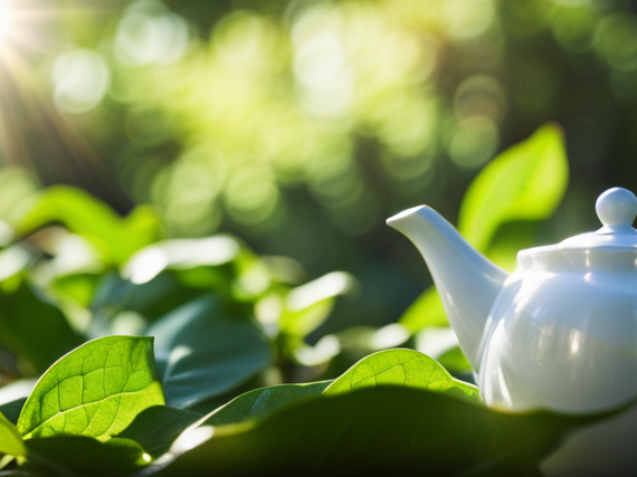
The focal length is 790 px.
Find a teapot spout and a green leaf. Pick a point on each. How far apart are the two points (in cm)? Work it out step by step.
Teapot spout: at (455, 274), depth ≈ 34.9 cm
Green leaf: at (400, 374), depth ≈ 29.0 cm
Difference in the image plane ≈ 4.5 cm
Depth difference = 34.9 - 29.0 = 5.9 cm
Distance = √(difference in the image plane² + depth difference²) = √(4.5² + 5.9²) = 7.4 cm
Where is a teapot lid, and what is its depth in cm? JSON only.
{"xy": [618, 231], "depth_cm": 32.0}
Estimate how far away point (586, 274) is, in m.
0.300
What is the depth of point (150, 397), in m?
0.293
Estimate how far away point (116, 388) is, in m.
0.291
